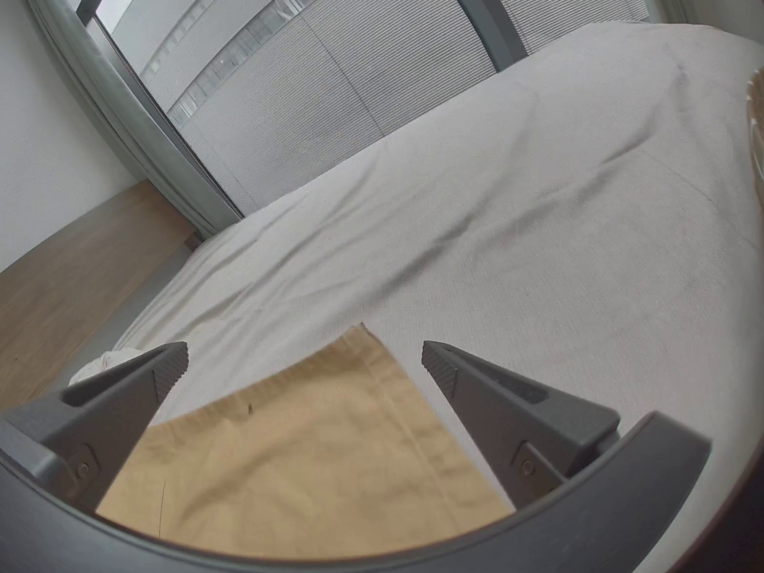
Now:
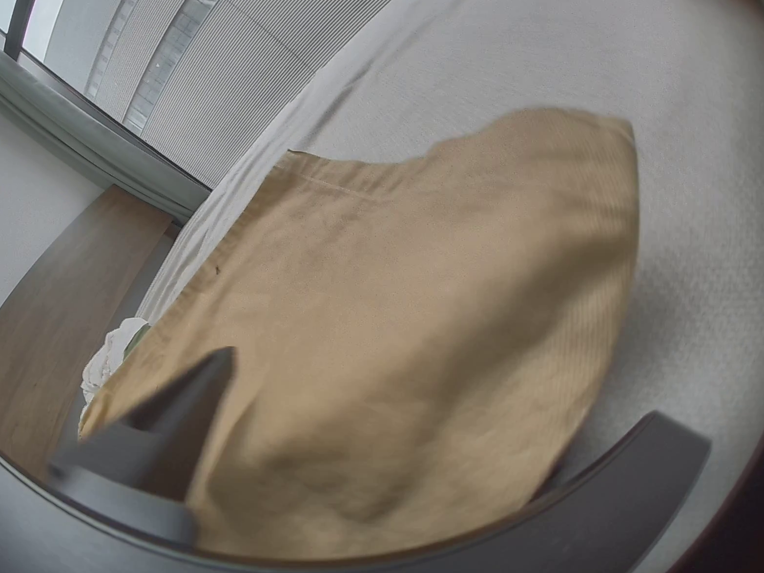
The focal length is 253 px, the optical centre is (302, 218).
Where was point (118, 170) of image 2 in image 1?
[156, 169]
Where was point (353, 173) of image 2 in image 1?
[428, 431]
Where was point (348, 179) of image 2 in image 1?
[422, 433]
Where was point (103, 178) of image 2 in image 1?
[139, 170]
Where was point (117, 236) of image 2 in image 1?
[137, 234]
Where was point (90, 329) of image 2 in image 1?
[84, 322]
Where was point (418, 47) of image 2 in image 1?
[535, 260]
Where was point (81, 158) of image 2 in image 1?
[123, 144]
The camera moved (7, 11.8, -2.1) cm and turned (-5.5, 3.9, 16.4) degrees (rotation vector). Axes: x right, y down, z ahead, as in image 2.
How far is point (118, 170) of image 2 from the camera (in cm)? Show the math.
Match in image 1: (156, 169)
Lens distortion: too large to triangulate
Depth by eye ~ 108.7 cm
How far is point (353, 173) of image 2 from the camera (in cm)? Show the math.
Match in image 1: (428, 431)
Lens distortion: too large to triangulate
Depth by eye ~ 14.9 cm
